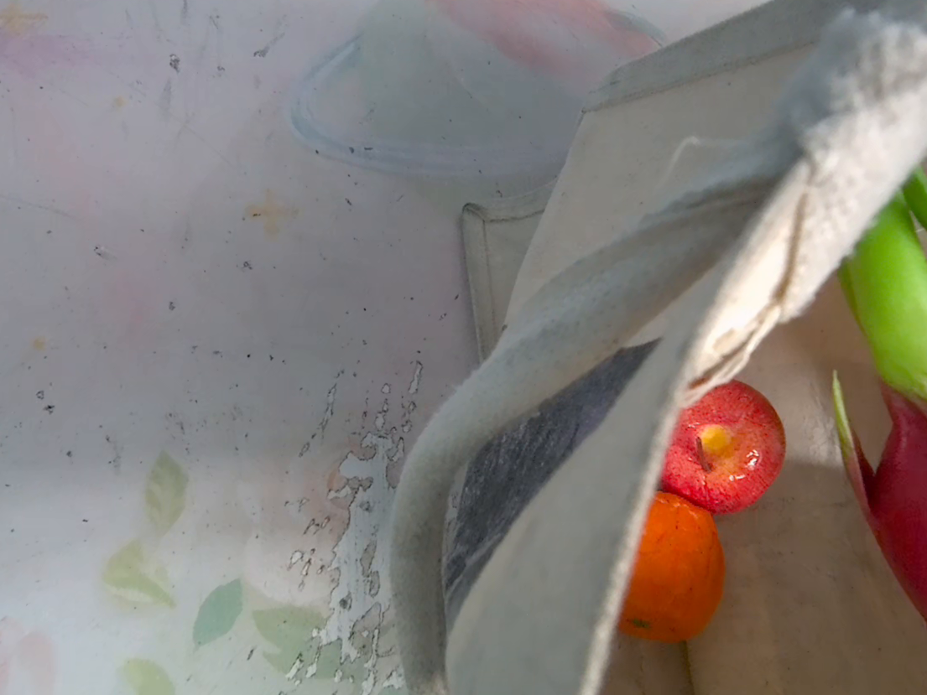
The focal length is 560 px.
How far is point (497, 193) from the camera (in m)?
0.333
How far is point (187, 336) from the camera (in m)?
0.257
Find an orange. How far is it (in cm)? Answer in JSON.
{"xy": [674, 592], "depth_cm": 22.8}
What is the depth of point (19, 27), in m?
0.259
